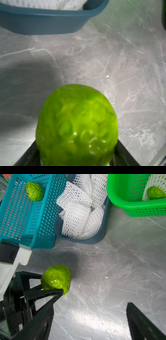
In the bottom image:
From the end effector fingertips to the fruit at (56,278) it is 14.0 centimeters.
